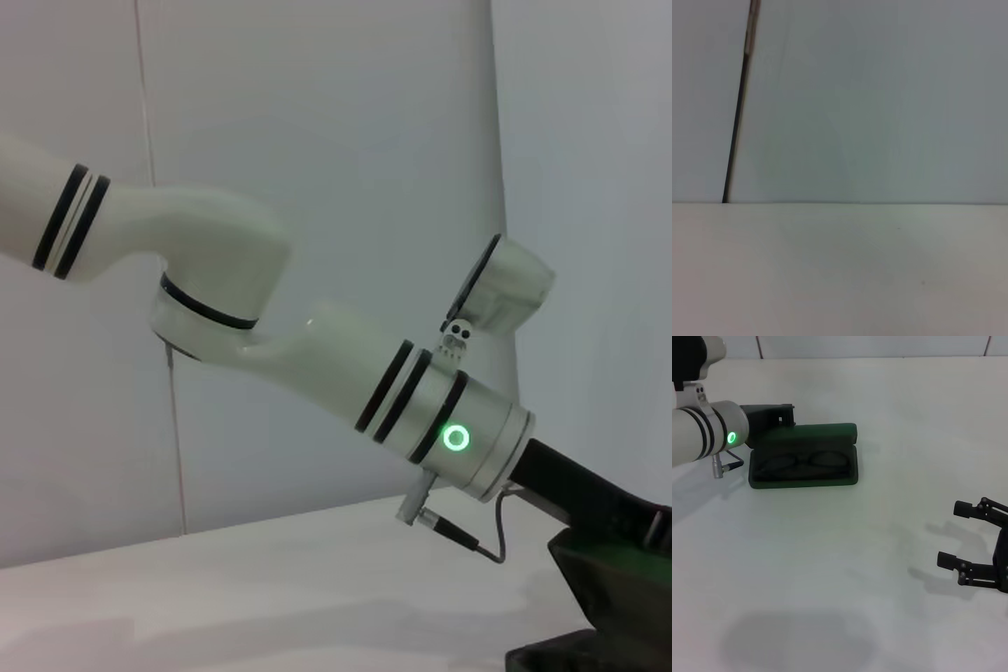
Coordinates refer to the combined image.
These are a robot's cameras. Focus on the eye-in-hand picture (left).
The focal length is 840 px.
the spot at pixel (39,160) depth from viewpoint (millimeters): 397
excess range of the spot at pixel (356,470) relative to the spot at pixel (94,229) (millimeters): 466
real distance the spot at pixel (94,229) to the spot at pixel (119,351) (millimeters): 360
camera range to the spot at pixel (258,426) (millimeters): 812
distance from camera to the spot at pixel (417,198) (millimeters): 857
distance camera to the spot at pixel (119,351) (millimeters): 746
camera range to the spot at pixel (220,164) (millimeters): 768
